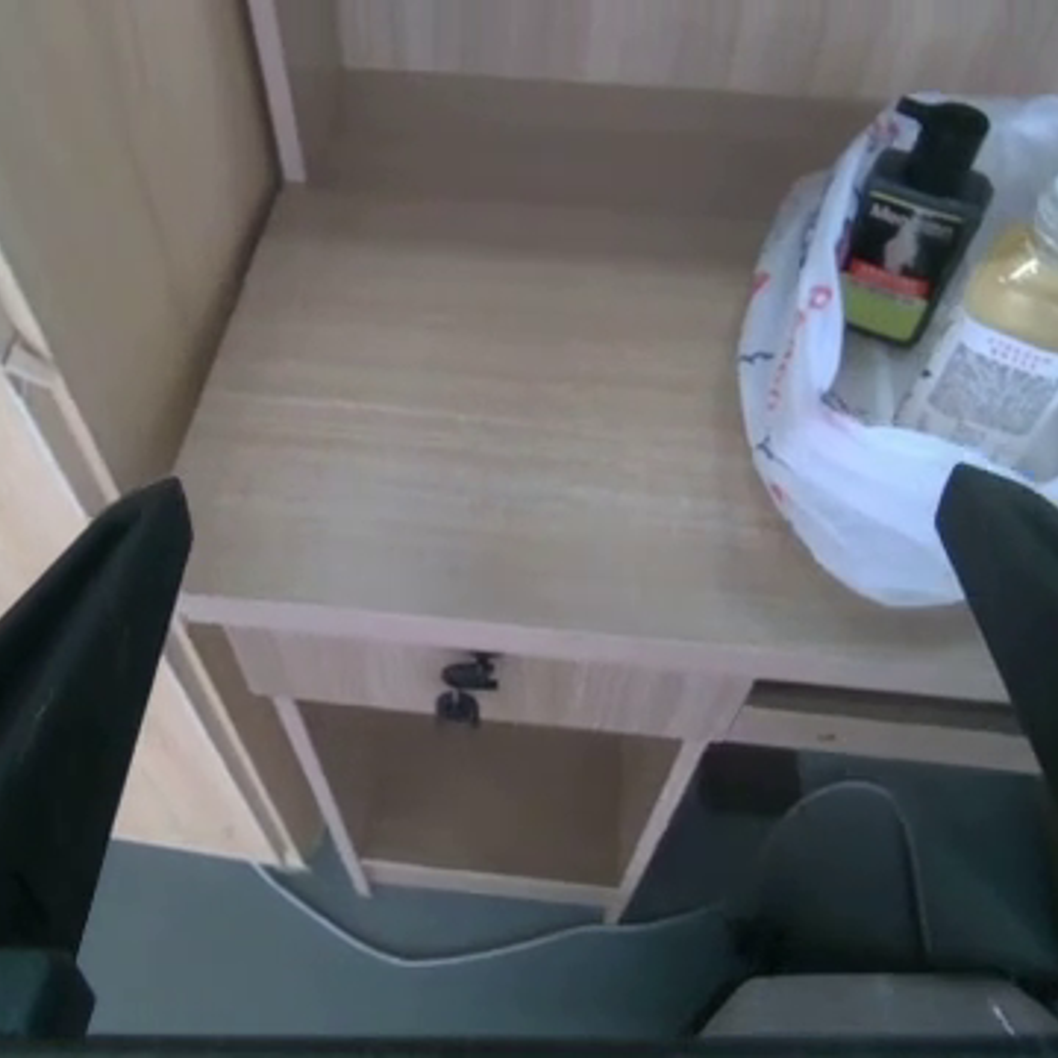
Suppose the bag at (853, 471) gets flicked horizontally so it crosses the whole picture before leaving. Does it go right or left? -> Left.
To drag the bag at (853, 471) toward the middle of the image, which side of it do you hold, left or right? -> Left.
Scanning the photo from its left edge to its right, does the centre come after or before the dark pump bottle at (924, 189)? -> Before.
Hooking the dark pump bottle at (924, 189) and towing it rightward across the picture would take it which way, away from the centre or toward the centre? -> Away from the centre.
